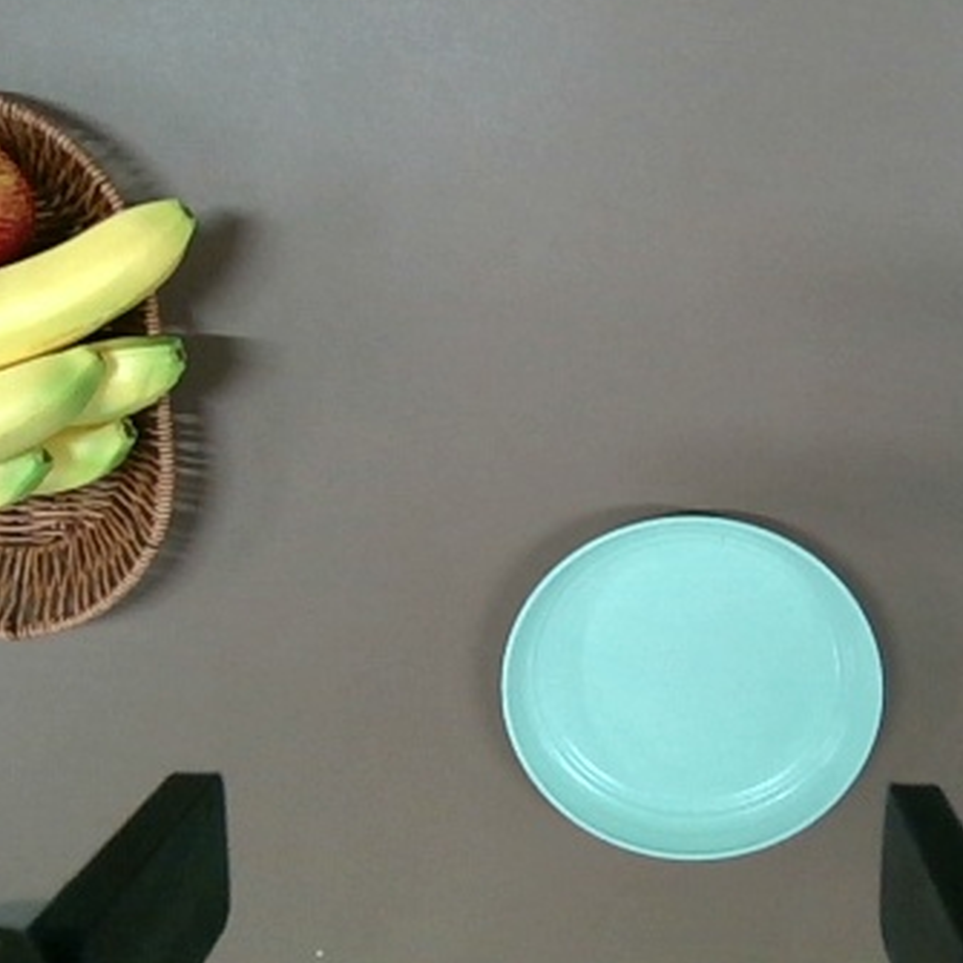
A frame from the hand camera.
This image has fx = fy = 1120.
the mint-green plate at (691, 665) fingertip range (m): 0.444
